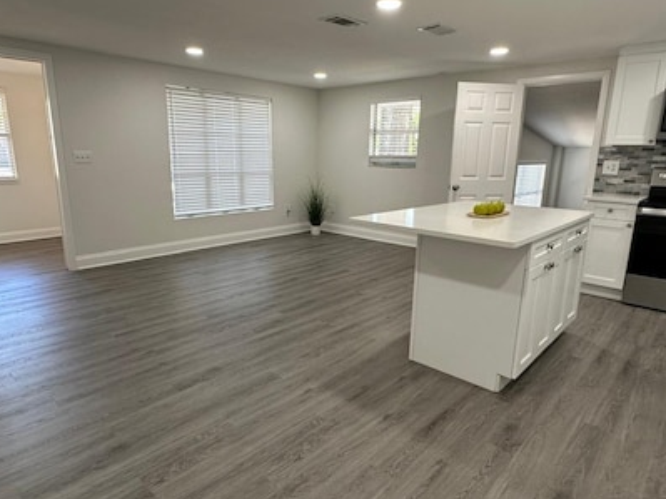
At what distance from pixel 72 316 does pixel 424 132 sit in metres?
4.72

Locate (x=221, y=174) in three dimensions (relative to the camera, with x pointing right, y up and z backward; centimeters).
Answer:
(-162, 109, -629)

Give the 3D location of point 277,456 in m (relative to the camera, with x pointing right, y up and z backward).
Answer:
(-0.25, -0.96, -2.00)

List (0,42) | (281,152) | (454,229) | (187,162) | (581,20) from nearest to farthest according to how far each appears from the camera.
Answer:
(454,229) < (581,20) < (0,42) < (187,162) < (281,152)

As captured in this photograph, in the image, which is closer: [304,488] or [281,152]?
[304,488]

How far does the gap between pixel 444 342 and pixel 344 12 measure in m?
2.47

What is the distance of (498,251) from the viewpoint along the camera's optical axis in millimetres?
2412

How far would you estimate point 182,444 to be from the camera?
2.07m

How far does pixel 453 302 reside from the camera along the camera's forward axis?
2658 mm

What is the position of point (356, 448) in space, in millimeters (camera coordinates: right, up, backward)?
(112, -949, -2062)

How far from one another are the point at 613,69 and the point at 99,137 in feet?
18.1

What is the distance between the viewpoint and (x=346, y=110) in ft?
22.6

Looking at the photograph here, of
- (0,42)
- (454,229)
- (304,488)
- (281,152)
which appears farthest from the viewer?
(281,152)

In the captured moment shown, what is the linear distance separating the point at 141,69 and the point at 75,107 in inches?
35.7

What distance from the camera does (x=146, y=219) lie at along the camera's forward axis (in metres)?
5.51

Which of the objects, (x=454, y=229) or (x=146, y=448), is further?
(x=454, y=229)

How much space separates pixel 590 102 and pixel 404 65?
284 cm

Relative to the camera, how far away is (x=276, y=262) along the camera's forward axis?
541 centimetres

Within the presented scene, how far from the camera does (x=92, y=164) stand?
494 centimetres

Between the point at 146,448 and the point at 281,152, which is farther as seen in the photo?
the point at 281,152

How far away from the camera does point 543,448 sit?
2.08m

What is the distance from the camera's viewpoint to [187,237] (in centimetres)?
600

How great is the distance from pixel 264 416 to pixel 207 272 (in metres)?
2.92
